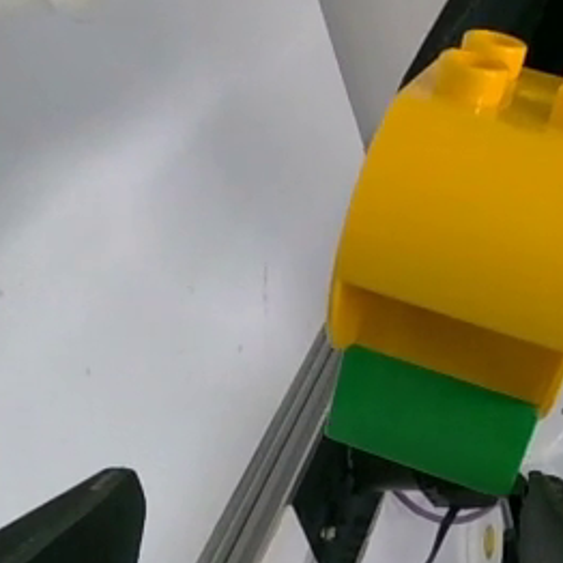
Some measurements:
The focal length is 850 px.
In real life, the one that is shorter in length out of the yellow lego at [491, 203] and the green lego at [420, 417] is the green lego.
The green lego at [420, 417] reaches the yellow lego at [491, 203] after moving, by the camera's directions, 0.3 inches right, 1.0 inches up and 0.9 inches back.
